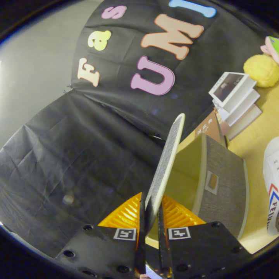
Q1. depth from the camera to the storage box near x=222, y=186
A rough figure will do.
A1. 17cm

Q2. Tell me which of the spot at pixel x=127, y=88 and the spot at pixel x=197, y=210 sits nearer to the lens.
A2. the spot at pixel x=197, y=210

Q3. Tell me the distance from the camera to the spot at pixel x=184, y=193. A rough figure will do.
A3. 35cm

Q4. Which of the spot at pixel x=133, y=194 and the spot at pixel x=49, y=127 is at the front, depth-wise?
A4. the spot at pixel x=133, y=194

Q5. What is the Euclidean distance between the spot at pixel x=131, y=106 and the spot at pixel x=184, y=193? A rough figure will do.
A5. 95cm

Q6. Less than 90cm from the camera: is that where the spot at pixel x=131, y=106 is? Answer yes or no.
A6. no

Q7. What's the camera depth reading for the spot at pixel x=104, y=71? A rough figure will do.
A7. 96cm

